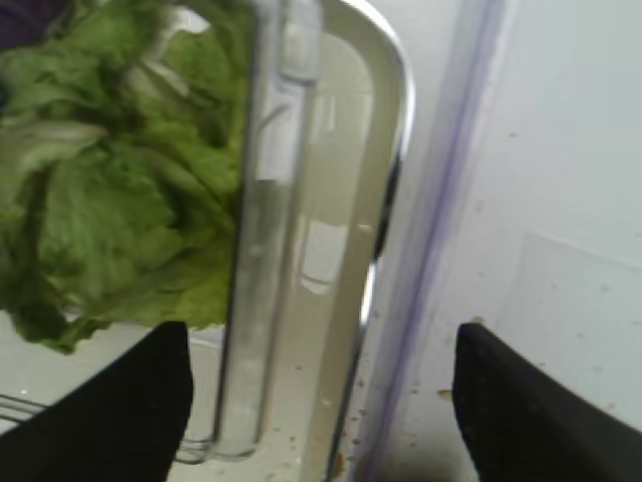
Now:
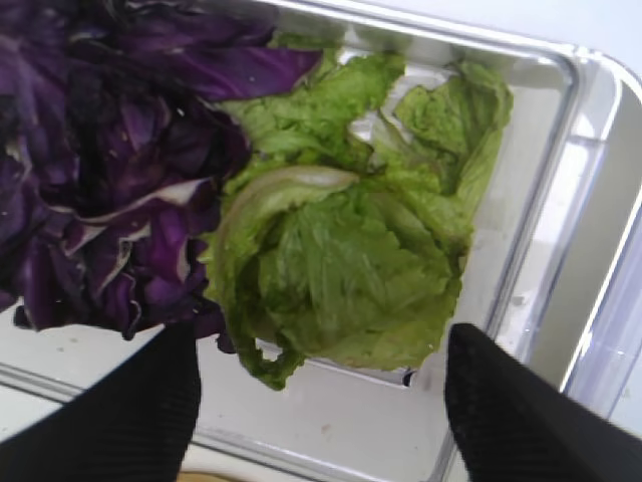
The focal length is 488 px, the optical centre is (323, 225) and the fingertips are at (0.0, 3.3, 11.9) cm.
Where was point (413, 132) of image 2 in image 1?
[187, 80]
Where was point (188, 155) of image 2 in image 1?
out of view
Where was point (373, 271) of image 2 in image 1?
[128, 229]
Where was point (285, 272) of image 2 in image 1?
[56, 235]
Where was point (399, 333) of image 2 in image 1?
[197, 291]
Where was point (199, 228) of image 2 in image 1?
out of view
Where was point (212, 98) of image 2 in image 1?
out of view
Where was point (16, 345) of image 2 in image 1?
out of view
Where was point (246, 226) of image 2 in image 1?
[5, 188]
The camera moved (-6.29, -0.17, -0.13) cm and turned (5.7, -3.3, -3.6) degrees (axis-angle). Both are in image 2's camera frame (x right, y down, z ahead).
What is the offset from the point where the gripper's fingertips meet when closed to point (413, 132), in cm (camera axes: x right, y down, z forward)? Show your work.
In image 1: (187, 80)
Lens distortion: small
Without the rotation = (187, 80) rotated by (-5.7, 3.3, 3.6) degrees = (227, 126)
Parallax in x = 227 - 413 = -186 px
Pixels from centre = 227 - 323 = -96 px
Depth = (focal length * move right - pixels from centre * move ahead) / parallax = (488 * (-6.29) - (-96) * (-0.13)) / (-186) = (-3069.52 - 12.48) / (-186) = -3082 / (-186) = 16.6 cm
Right of the camera = (x - centre x) * depth / focal length = (413 - 323) * 16.6 / 488 = 3.1 cm
Down from the camera = (y - centre y) * depth / focal length = (132 - 225) * 16.6 / 488 = -3.2 cm
Offset = (right, down, depth) - fingertips = (3.1, -3.2, 16.6) - (0.0, 3.3, 11.9) = (3.1, -6.5, 4.7) cm
Between the fingers? no
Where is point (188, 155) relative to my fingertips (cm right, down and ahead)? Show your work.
In image 1: out of view, so can't triangulate
Depth by eye: about 15.9 cm
Right of the camera = (x - centre x) * depth / focal length = (188 - 323) * 15.9 / 488 = -4.4 cm
Down from the camera = (y - centre y) * depth / focal length = (155 - 225) * 15.9 / 488 = -2.3 cm
Offset = (right, down, depth) - fingertips = (-4.4, -2.3, 15.9) - (0.0, 3.3, 11.9) = (-4.4, -5.6, 4.0) cm
Between the fingers? no
